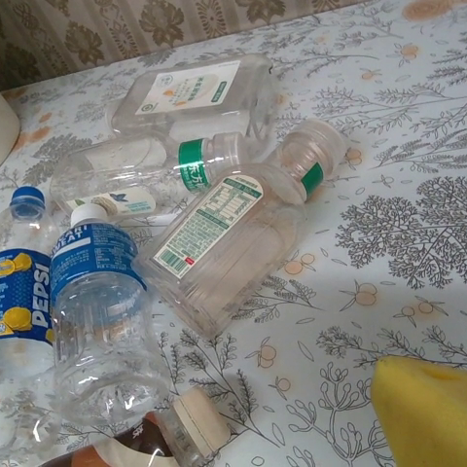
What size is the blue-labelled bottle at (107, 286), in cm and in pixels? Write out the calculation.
True size ≈ 15.9 cm
Edges: (104, 209), (113, 422)
Size in the image = √((113 − 104)² + (422 − 209)²) = 213 px
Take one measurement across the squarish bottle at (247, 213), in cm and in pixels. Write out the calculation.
True size ≈ 6.4 cm
Edges: (216, 181), (286, 253)
Size in the image = √((286 − 216)² + (253 − 181)²) = 100 px
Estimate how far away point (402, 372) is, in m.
0.082
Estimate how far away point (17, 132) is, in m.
0.528
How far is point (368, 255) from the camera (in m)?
0.238
